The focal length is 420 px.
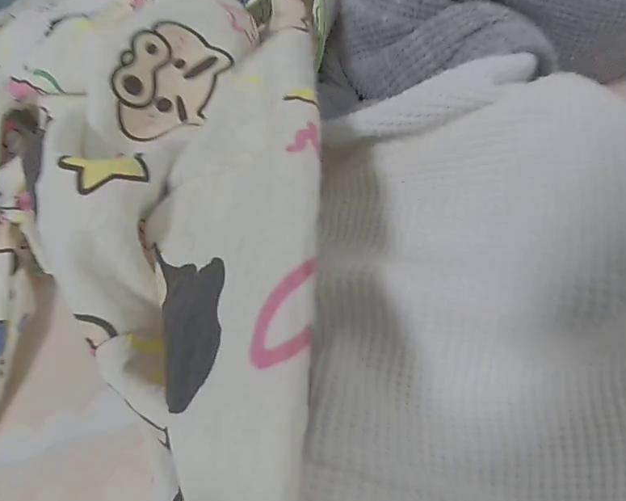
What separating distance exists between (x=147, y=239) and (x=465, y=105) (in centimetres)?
9.6

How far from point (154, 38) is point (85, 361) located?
5.23 inches

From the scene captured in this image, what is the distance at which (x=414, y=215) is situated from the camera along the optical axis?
4.60 inches

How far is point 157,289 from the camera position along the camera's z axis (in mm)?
104

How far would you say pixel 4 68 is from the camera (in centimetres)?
18.2

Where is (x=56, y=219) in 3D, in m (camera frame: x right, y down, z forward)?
(-0.073, -0.010, 0.106)

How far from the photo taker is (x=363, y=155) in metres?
0.13

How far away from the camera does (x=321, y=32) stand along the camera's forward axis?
160mm

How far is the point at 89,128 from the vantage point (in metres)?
0.13

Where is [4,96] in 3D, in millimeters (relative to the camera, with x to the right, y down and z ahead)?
(-171, -94, 192)

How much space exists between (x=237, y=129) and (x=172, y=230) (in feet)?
0.11

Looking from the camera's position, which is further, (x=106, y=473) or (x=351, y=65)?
(x=351, y=65)

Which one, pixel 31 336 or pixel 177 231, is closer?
pixel 177 231

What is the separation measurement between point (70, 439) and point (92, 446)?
0.041 feet

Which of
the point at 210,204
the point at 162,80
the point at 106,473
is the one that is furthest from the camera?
the point at 162,80

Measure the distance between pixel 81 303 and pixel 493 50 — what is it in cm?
14.7

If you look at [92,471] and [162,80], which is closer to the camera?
[92,471]

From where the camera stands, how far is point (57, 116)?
0.14 meters

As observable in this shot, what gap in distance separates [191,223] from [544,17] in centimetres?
14.8

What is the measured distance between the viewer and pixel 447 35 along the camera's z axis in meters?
0.13

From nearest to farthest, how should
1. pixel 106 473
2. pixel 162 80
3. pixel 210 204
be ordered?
pixel 210 204
pixel 106 473
pixel 162 80

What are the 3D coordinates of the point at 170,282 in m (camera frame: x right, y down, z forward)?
(-0.033, 0.007, 0.095)

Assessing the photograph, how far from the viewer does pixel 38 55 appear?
16.1 centimetres
